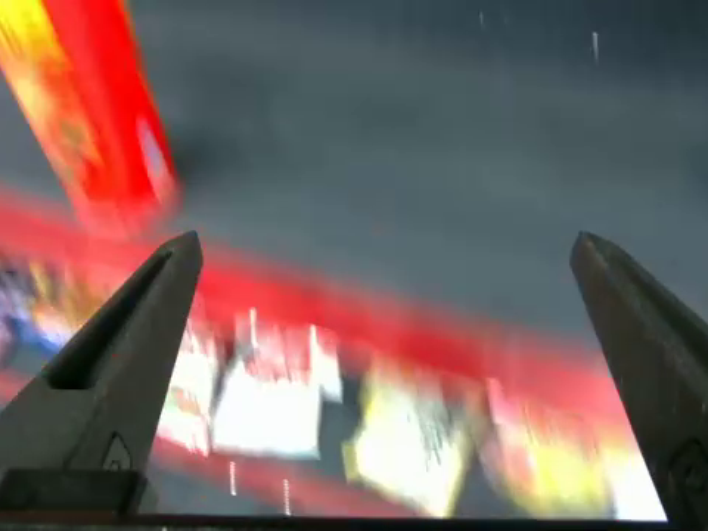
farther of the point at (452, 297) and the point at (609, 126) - the point at (609, 126)
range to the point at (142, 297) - 10 cm
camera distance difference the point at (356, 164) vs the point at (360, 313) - 7 cm
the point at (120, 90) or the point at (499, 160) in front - the point at (120, 90)
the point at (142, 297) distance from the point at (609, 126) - 38 cm
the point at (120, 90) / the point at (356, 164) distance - 15 cm
